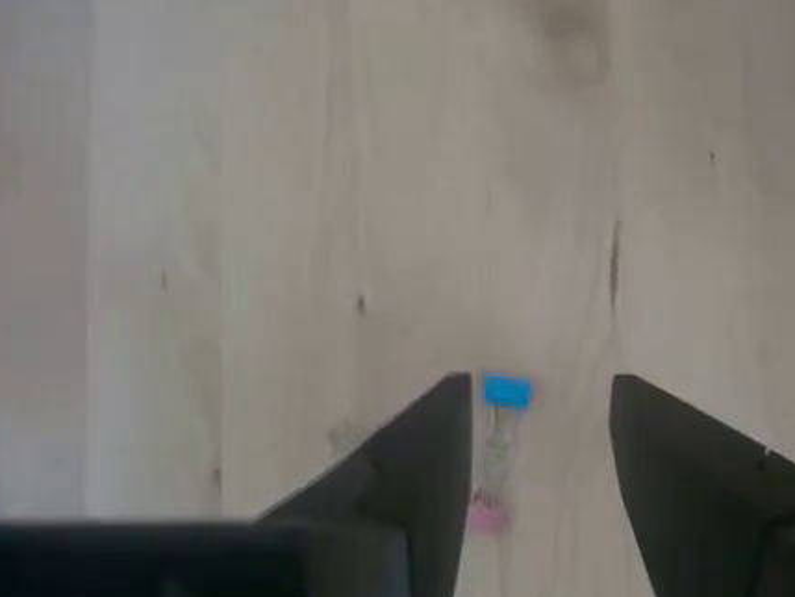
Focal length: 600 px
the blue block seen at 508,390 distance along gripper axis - 83 millimetres.
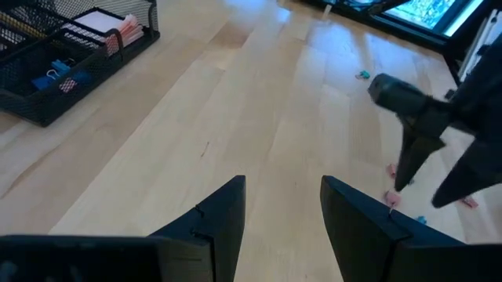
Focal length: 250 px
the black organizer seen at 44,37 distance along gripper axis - 181 millimetres.
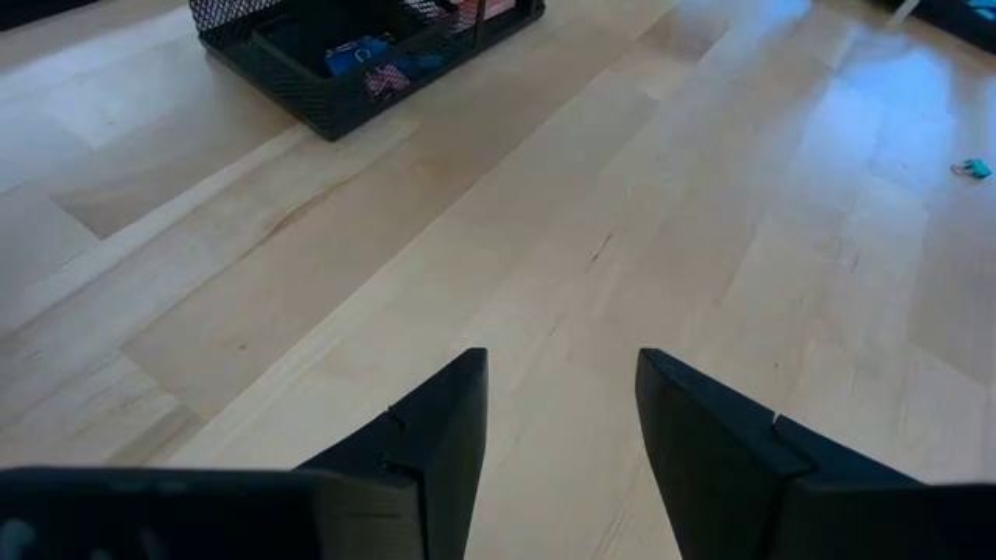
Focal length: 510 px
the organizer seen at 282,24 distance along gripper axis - 223 millimetres.
